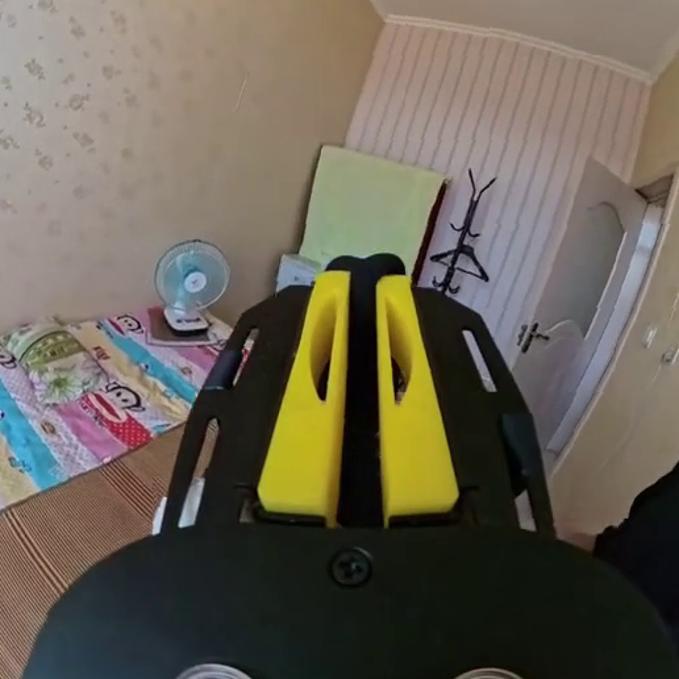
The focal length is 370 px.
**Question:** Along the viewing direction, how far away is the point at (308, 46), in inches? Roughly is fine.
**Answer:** Roughly 77 in from the viewpoint.

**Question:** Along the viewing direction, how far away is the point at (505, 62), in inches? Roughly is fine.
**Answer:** Roughly 86 in from the viewpoint.

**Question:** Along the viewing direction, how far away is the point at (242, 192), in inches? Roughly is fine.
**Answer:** Roughly 86 in from the viewpoint.

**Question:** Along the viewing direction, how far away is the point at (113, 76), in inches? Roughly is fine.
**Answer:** Roughly 45 in from the viewpoint.

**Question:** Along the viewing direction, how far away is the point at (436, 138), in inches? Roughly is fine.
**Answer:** Roughly 101 in from the viewpoint.

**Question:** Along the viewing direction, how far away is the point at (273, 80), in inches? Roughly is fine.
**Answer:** Roughly 75 in from the viewpoint.

